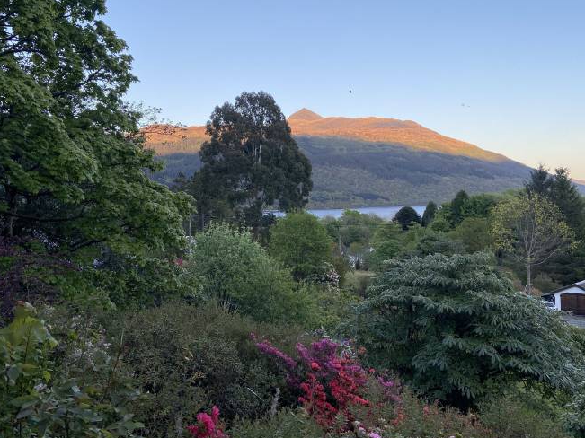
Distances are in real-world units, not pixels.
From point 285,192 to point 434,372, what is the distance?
31.4m

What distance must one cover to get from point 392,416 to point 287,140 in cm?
3807

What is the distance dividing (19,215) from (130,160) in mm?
2426

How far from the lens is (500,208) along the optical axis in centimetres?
3917

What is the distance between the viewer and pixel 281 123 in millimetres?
42548

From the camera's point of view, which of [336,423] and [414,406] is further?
[414,406]

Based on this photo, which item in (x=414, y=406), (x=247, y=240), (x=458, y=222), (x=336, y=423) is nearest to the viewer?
(x=336, y=423)

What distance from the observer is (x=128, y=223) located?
410 inches

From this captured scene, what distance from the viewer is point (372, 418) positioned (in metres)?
4.98

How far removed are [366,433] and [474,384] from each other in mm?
5768

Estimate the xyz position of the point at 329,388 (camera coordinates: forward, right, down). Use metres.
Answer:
(6.63, 0.49, 2.27)

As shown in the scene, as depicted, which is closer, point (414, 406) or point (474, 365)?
point (414, 406)

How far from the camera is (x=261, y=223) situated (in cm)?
4022

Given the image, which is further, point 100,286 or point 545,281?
point 545,281

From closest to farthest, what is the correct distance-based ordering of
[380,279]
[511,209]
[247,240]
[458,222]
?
[380,279] → [247,240] → [511,209] → [458,222]

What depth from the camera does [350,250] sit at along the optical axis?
60.4m

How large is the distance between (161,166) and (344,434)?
870 centimetres

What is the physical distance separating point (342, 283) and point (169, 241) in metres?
20.4

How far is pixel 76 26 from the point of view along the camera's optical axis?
428 inches

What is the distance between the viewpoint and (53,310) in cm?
525

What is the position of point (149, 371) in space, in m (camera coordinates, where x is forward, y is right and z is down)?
(5.16, -1.48, 1.58)

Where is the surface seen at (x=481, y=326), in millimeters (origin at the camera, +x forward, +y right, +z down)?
(9198, 3523, 2004)

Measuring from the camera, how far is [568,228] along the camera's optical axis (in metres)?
39.3
